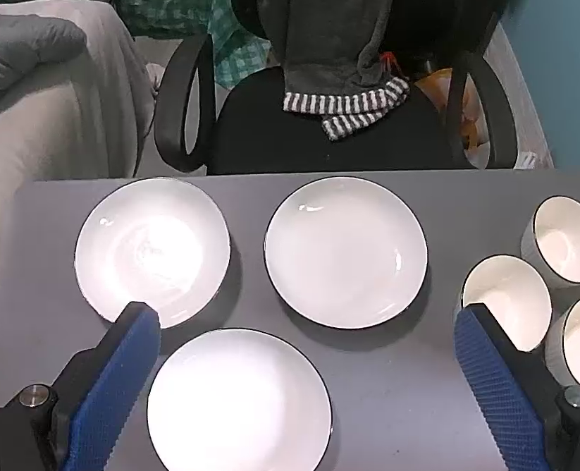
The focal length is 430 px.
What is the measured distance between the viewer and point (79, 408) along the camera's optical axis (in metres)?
0.08

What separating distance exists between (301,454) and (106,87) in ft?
3.40

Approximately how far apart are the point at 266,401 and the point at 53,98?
0.86 metres

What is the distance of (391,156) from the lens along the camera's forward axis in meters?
0.80

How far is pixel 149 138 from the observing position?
52.73 inches

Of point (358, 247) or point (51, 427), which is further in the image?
point (358, 247)

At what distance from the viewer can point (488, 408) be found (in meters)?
0.10

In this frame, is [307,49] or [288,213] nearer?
[288,213]

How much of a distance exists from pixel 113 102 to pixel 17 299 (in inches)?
32.52

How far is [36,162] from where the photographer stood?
825 mm

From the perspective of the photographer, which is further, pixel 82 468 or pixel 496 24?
pixel 496 24

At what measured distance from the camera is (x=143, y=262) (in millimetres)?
457

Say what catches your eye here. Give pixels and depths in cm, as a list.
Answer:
- black office chair (271, 137): 80.7 cm
- grey table (378, 391): 42.1 cm

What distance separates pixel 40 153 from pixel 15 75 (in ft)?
0.66

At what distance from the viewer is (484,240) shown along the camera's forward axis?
494 millimetres

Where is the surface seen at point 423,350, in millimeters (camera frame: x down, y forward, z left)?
(125, 440, -140)

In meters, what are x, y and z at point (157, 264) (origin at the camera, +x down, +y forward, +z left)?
(0.033, 0.457, 0.143)

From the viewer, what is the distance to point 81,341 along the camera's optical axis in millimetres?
426
